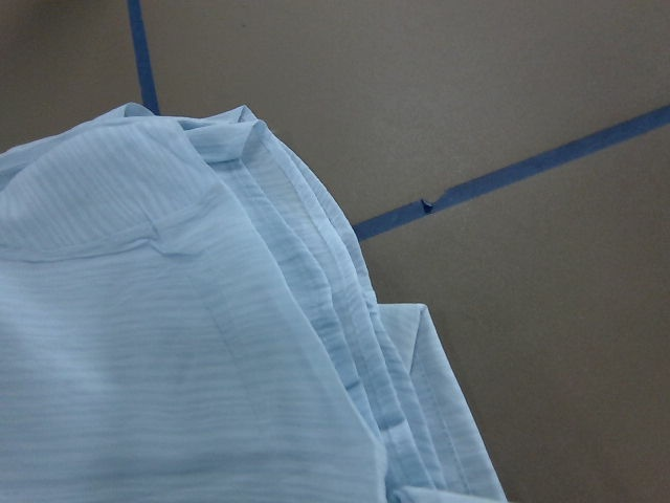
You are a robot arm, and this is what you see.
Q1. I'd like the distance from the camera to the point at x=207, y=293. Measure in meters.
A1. 0.227 m

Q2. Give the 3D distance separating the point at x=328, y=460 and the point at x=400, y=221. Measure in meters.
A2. 0.112 m

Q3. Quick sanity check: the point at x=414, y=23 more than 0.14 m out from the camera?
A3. yes

